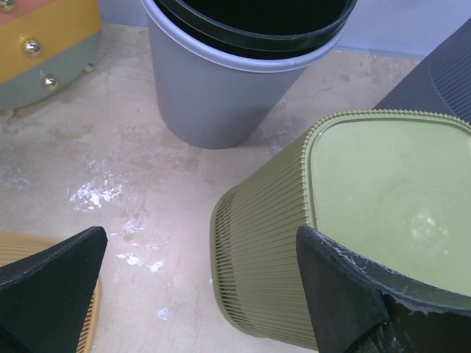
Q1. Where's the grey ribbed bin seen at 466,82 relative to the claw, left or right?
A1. right

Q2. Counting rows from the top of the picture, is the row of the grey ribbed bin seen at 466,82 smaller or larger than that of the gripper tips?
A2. smaller

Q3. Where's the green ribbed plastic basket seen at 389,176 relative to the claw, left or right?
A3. right

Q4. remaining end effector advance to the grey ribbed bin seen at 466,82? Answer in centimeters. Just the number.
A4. 27.7

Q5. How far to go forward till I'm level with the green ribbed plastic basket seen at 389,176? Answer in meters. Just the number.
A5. 0.093

